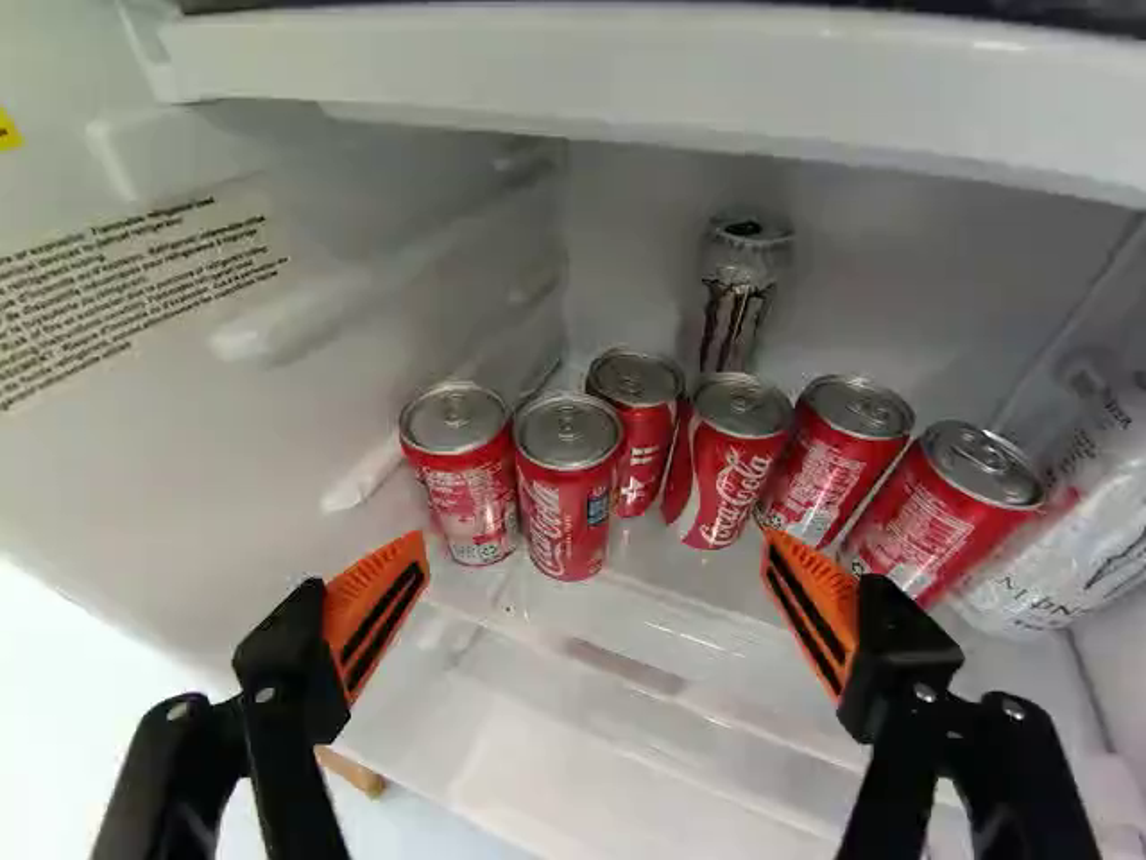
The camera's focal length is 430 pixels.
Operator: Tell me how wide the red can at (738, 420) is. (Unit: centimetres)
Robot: 5.1 centimetres
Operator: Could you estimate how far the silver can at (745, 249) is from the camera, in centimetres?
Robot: 26.3 centimetres
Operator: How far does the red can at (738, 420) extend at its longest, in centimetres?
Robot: 10.5 centimetres
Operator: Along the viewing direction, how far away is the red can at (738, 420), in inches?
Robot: 8.6 inches
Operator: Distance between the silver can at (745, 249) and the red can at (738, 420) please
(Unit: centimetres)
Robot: 11.8 centimetres
